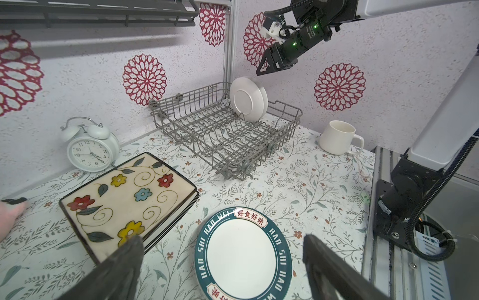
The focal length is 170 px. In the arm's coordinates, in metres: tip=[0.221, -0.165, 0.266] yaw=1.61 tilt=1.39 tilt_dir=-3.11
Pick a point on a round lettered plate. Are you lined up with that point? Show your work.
Round lettered plate: pixel (243, 264)
Spot straight below the gripper: below the picture
Gap right in the picture ≈ 0.045 m
Gap up in the picture ≈ 0.086 m
Picture right, in the arm's axes = (cos(yaw), sin(yaw)) = (cos(1.61), sin(1.61)) = (-0.039, 0.999)
Picture up, in the arm's axes = (-sin(yaw), cos(yaw)) = (-0.999, -0.039)
Move = gap right · picture right + gap up · picture up = 0.045 · (-0.039, 0.999) + 0.086 · (-0.999, -0.039) = (-0.088, 0.042) m
New position = tip + move = (0.221, -0.165) + (-0.088, 0.042) = (0.133, -0.123) m
Distance to move = √((-0.088)² + 0.042²) = 0.098 m
Lined up (within 0.02 m)? 0.098 ≥ 0.02, so no
